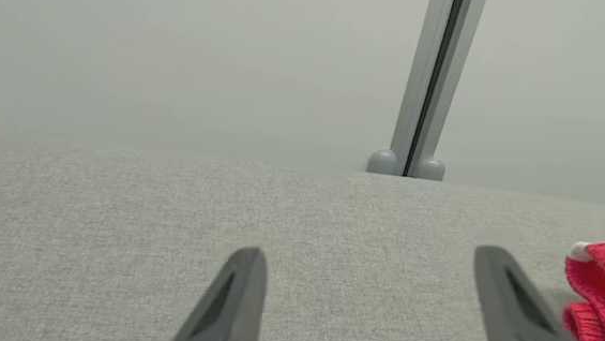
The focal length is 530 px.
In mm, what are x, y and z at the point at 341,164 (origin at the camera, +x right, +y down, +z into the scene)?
(56, -9, 746)

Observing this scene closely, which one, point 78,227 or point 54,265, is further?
point 78,227

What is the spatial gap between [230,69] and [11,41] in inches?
9.48

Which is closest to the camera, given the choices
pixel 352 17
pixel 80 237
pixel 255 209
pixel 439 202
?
pixel 80 237

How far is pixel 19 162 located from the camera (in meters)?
0.345

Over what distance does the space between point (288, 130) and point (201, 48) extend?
0.145 m

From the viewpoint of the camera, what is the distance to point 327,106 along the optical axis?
704 millimetres

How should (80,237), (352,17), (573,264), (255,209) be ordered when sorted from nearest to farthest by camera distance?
(573,264), (80,237), (255,209), (352,17)

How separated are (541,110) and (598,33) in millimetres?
120

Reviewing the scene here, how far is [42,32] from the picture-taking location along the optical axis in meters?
0.653

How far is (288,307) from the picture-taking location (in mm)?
244

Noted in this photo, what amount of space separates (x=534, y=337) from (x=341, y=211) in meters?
0.261

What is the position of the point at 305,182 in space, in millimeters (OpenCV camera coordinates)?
(4, 8, 373)

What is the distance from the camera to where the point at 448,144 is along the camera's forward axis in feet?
2.417

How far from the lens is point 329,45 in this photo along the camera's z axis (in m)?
0.665

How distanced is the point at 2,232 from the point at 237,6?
1.425 ft

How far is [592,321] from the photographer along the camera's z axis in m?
0.223

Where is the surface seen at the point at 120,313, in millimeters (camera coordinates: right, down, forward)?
(-75, 60, 229)

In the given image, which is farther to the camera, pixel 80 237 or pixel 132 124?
pixel 132 124

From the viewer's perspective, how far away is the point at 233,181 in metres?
0.354

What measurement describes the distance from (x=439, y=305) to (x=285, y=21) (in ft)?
1.545

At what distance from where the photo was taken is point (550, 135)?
2.385 ft
